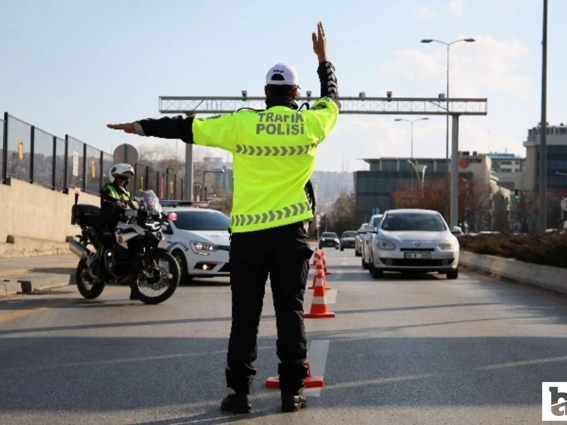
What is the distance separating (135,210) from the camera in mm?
14431

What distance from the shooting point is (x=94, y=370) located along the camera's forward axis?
8284mm

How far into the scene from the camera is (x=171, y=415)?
21.1 ft

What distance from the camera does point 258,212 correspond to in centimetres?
674

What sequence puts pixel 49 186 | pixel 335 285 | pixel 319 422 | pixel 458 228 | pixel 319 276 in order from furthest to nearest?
pixel 49 186, pixel 458 228, pixel 335 285, pixel 319 276, pixel 319 422

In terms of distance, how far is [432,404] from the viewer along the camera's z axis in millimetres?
6868

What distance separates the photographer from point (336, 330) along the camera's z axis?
37.3 feet

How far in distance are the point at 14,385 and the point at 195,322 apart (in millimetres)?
4712

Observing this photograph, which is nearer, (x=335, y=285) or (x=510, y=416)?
(x=510, y=416)

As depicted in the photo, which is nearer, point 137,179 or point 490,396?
point 490,396

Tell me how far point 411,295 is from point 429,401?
1059 cm

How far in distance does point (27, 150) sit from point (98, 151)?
1041 cm

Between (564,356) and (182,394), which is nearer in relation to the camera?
(182,394)

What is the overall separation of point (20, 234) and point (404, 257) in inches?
415

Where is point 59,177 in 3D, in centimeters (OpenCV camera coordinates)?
(-683, -107, 3409)

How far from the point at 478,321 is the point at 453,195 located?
46953 mm

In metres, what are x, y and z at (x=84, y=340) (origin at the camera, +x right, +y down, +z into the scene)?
(-1.82, 1.18, 10.20)

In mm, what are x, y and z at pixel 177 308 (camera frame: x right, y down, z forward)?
(-1329, 1211, 14002)

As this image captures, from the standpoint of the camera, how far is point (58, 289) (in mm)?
17905

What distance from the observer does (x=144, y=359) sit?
890 cm

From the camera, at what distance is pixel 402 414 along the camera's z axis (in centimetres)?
653

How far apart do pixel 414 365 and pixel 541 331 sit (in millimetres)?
3326

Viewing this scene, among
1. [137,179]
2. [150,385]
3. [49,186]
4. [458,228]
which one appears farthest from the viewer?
[137,179]
